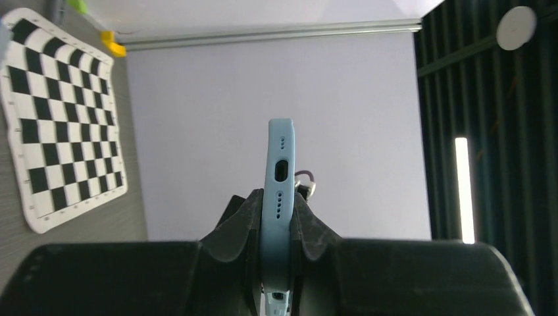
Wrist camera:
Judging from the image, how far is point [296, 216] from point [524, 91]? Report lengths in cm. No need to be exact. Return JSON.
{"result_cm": 222}
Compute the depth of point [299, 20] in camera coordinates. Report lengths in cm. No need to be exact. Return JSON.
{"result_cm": 84}
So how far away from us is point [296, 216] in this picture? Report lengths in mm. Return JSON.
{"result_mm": 102}
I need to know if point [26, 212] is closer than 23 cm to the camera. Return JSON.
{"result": false}
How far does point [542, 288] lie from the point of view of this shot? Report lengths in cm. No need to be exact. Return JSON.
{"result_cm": 174}
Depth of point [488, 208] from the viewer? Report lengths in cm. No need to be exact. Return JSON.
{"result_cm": 209}
